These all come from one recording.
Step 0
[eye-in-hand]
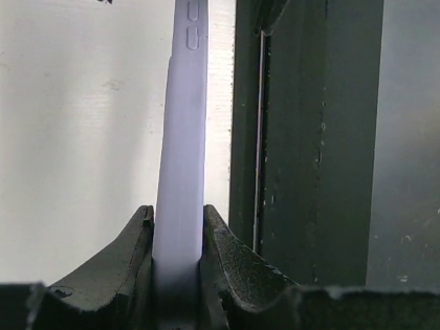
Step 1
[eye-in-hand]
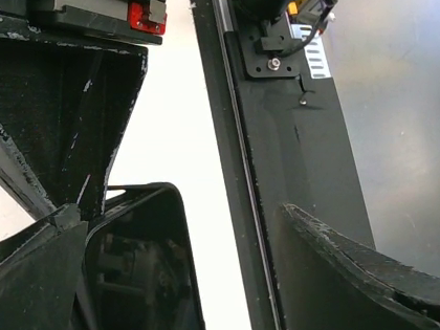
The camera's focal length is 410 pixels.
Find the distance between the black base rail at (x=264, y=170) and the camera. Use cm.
44.8
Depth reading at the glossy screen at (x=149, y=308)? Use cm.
16.0
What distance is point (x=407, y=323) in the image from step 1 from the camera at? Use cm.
6.7
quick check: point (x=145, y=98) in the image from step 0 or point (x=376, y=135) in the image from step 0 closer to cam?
point (x=145, y=98) in the image from step 0
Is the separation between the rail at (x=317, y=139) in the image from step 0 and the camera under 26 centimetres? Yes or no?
no
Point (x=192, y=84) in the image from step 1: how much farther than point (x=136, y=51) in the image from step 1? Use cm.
29.6
